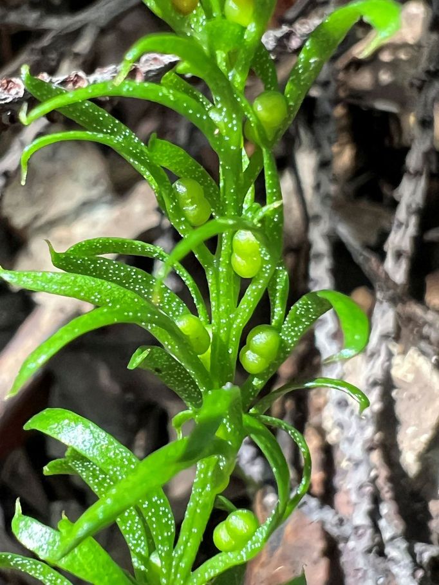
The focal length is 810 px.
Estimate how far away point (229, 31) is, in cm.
5.2
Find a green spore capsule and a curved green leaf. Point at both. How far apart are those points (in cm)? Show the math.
Green spore capsule: pixel (192, 201), depth ~ 5.7 cm
Curved green leaf: pixel (132, 91), depth ~ 5.3 cm
Gap across the image ~ 0.8 cm
Depth gap = 5.7 - 5.3 = 0.4 cm
Distance = sqrt(gap across the image**2 + depth gap**2) = sqrt(0.8**2 + 0.4**2) = 0.9 cm
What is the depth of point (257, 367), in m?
0.06
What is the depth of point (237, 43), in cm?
5.3
